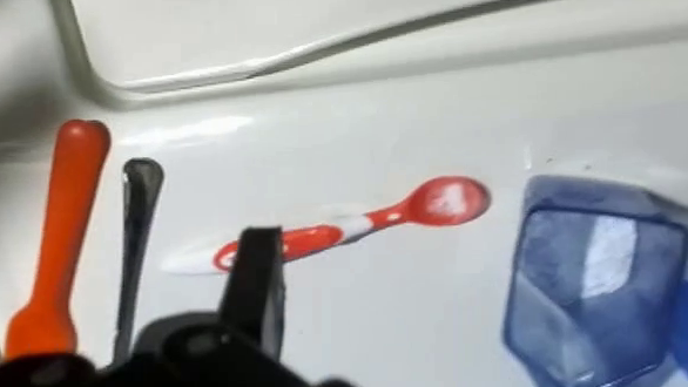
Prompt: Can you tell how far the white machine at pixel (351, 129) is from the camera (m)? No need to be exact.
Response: Close to 0.41 m.

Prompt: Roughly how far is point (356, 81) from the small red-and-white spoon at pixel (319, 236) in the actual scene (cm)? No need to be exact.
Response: That's roughly 8 cm.

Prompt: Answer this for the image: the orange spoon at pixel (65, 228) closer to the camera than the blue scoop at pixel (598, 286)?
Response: no

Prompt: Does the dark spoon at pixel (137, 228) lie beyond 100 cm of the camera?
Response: no

